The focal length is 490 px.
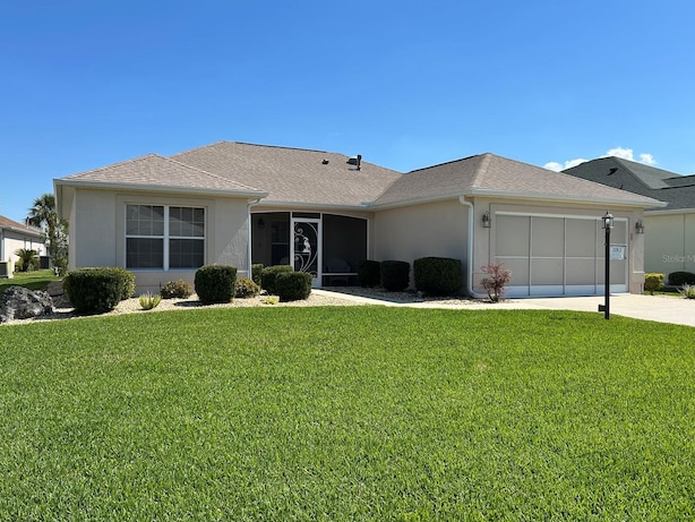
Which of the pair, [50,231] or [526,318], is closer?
[526,318]

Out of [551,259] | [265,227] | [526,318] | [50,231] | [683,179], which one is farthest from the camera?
[50,231]

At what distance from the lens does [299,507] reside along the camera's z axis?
9.60ft

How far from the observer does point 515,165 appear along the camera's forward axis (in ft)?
58.6

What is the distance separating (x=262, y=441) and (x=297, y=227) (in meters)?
14.6

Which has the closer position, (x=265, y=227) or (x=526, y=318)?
(x=526, y=318)

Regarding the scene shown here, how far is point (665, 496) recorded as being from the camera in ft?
10.2

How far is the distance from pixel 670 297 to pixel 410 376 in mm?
15191

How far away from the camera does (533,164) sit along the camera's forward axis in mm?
18545

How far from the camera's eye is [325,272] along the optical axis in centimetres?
1901

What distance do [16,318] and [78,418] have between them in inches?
286

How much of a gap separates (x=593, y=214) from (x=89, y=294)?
49.5 ft

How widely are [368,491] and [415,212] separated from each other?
14.4 m

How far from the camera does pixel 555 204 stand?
15857 millimetres

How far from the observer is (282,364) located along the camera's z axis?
6.20 meters

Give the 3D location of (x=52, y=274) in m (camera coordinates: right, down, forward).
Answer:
(-17.41, 0.80, 29.00)

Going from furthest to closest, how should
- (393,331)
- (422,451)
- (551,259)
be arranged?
(551,259) > (393,331) > (422,451)

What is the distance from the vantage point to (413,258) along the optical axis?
16912 mm

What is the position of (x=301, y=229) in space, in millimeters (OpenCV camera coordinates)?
(-1694, -1171, 18197)

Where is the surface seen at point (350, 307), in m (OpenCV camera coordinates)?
(0.06, 1.08, 11.47)

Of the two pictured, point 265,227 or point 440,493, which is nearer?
point 440,493

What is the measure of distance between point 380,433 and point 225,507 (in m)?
1.48

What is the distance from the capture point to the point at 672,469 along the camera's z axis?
11.4 ft
